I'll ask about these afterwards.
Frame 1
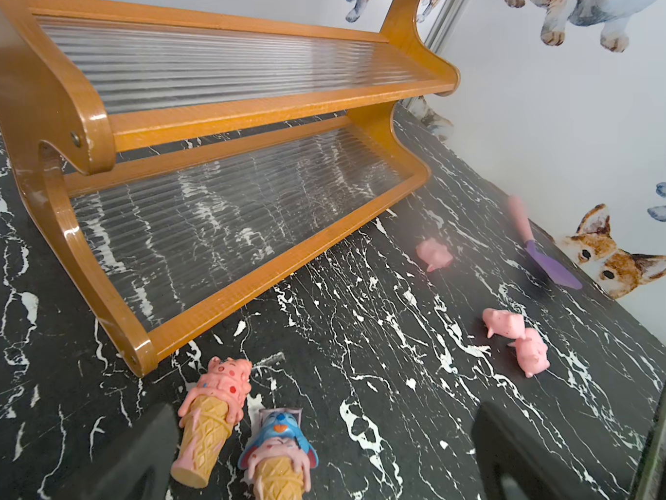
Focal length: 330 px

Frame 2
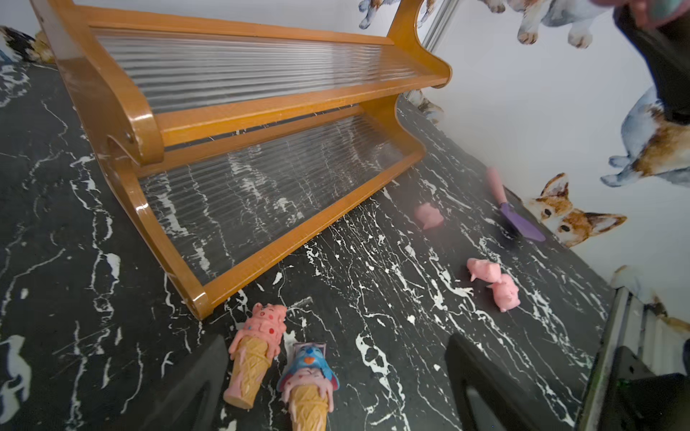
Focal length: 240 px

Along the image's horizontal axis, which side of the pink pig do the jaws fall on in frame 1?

left

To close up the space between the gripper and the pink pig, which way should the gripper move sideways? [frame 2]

right

